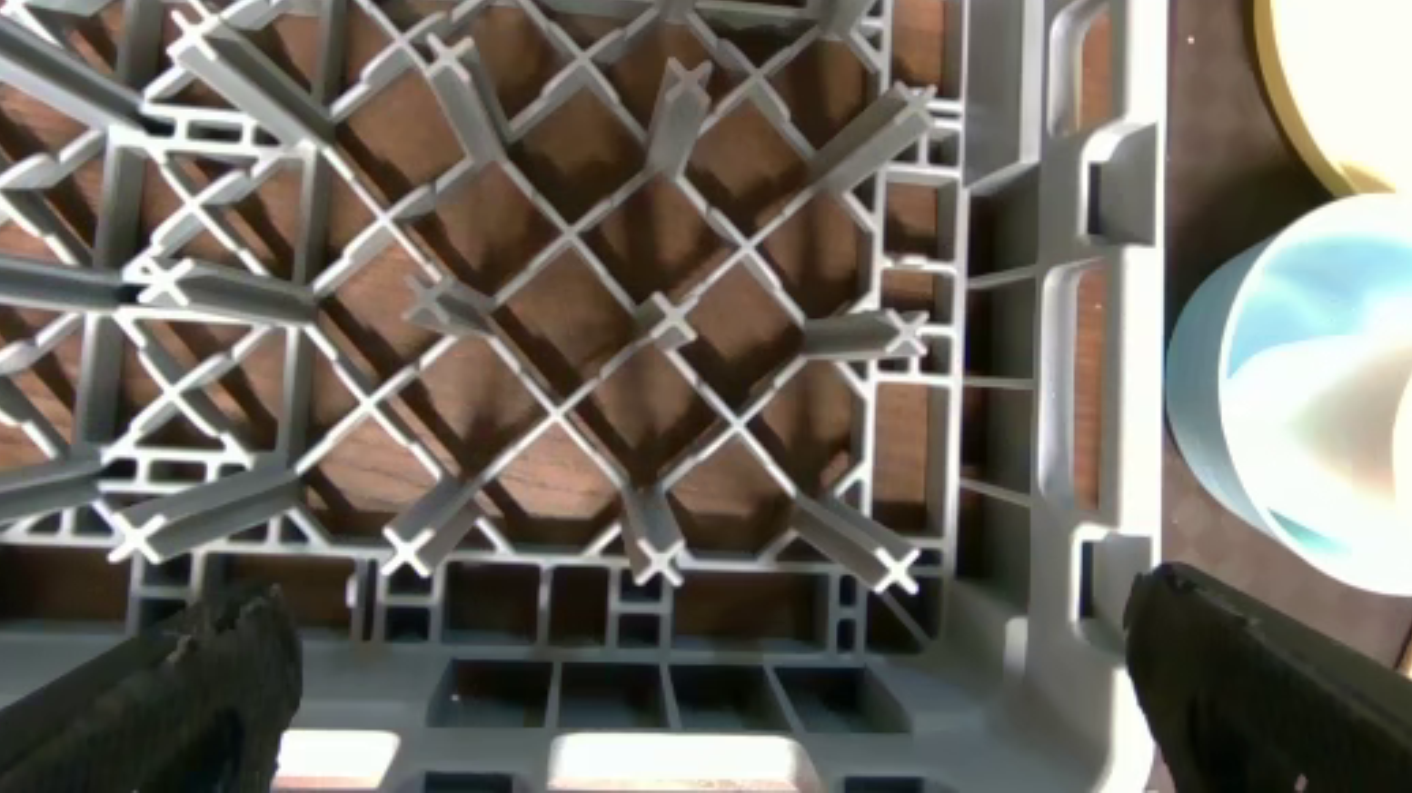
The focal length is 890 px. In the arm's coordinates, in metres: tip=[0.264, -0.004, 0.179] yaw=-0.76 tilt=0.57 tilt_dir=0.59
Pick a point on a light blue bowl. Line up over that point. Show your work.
Light blue bowl: at (1386, 265)
Going straight down, the gripper lands at: (619, 472)
Offset right in the picture ≈ 0.246 m
Offset up in the picture ≈ 0.067 m
Picture right, in the arm's axes = (cos(yaw), sin(yaw)) = (cos(-0.76), sin(-0.76)) = (0.725, -0.689)
Picture up, in the arm's axes = (-sin(yaw), cos(yaw)) = (0.689, 0.725)
Move = offset right × picture right + offset up × picture up = 0.246 × (0.725, -0.689) + 0.067 × (0.689, 0.725) = (0.225, -0.121) m
New position = tip + move = (0.264, -0.004) + (0.225, -0.121) = (0.489, -0.125) m
Distance to move = √(0.225² + (-0.121)²) = 0.255 m
Lined up to begin with (within 0.02 m)? 0.255 ≥ 0.02, so no
